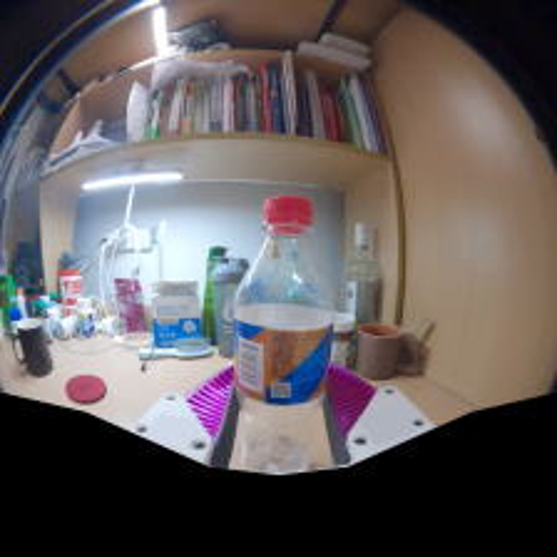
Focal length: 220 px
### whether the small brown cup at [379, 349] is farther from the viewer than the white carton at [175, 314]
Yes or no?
No

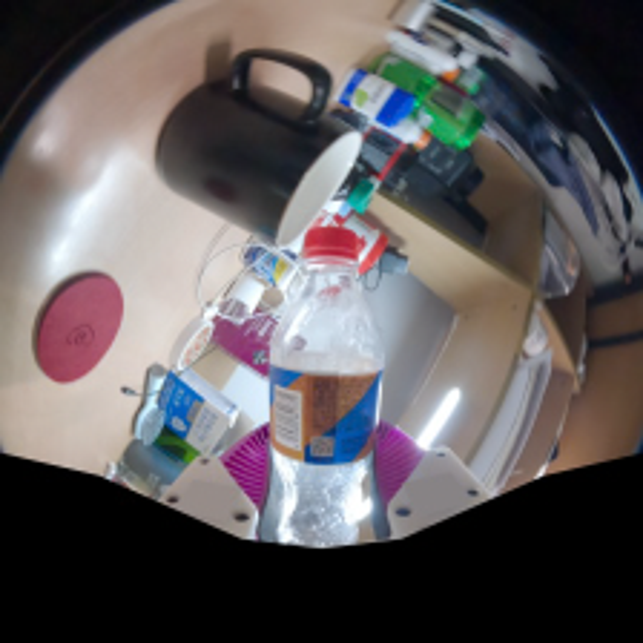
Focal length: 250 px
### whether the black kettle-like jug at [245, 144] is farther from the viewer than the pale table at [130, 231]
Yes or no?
No

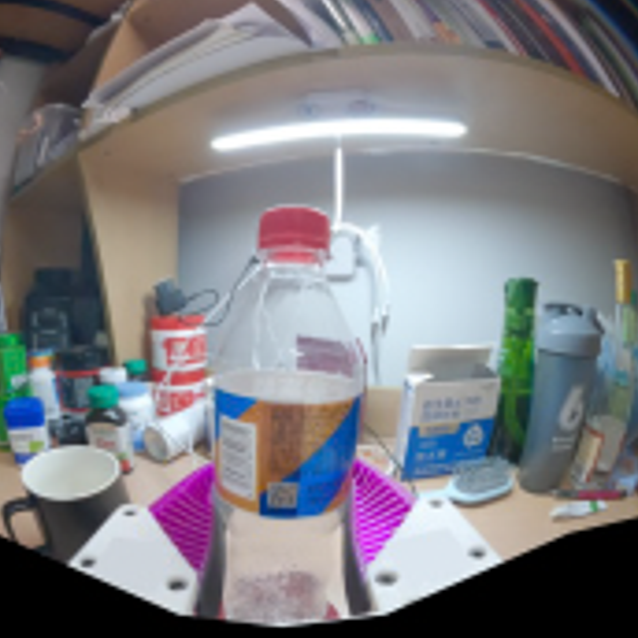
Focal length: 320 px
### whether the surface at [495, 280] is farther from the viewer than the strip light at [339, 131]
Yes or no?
Yes

